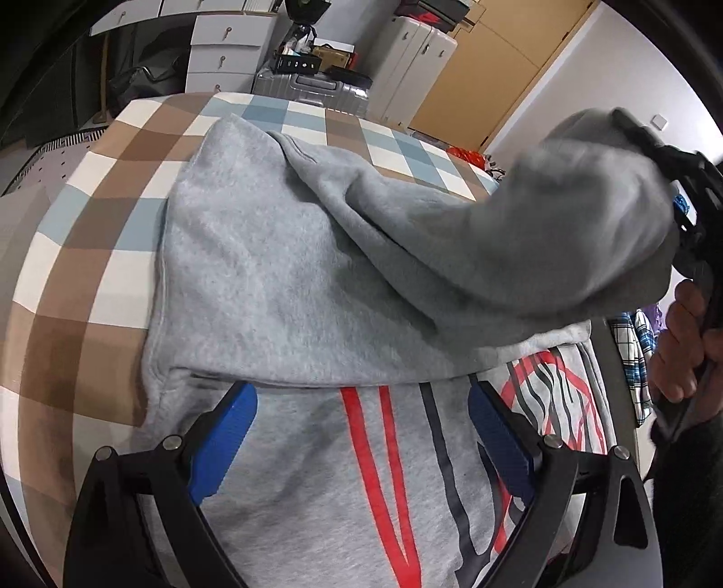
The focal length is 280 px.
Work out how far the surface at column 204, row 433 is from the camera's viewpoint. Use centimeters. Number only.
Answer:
7.3
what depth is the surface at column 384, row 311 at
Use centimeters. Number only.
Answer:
20.2
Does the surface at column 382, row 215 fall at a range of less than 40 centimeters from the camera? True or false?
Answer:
true
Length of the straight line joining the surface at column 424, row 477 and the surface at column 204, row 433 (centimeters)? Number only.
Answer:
14.3
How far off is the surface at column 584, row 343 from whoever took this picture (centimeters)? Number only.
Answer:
32.3
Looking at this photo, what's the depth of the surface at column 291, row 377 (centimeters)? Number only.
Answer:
15.3
